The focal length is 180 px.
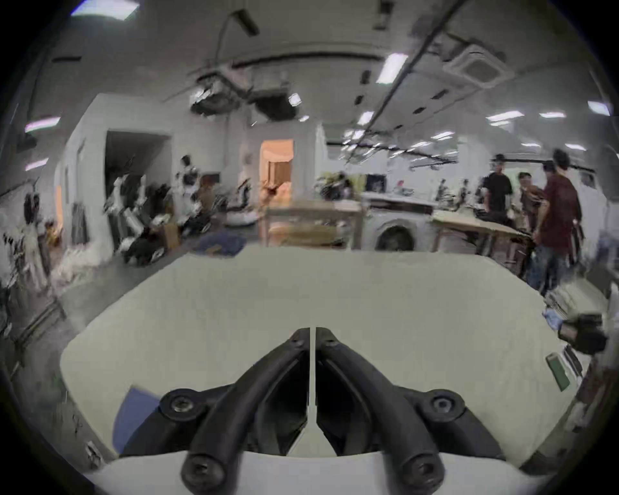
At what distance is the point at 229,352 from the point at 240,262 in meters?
0.501

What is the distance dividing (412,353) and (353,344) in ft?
0.503

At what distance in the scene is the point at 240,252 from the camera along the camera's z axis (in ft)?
3.023

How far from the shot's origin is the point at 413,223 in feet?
4.254

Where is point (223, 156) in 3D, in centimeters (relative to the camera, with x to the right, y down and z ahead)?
(-285.3, -303.1, 513.7)

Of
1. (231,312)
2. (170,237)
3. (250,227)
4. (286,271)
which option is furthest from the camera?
(250,227)

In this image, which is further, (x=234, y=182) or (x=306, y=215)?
(x=234, y=182)

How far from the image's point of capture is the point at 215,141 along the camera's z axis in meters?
4.703

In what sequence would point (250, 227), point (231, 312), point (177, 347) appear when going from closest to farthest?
1. point (177, 347)
2. point (231, 312)
3. point (250, 227)

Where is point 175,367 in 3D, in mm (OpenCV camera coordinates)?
(-298, 265, 278)

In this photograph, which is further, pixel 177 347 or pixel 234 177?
pixel 234 177

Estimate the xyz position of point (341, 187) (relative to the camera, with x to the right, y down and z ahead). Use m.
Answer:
(0.478, -0.923, 2.654)

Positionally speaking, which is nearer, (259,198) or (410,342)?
(410,342)

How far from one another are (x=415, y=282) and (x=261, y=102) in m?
5.584

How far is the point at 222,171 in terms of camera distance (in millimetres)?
5274

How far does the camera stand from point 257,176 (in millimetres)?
6023

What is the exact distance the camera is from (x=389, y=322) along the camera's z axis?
0.465 meters

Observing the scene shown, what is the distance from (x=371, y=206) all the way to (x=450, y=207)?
5.735 metres

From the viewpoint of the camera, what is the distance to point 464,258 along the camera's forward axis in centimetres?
90.0

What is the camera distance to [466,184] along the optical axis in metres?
3.726

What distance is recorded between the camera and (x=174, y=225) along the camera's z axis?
8.113 feet

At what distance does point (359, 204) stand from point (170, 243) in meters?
2.728

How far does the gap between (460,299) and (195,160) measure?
230.33 inches
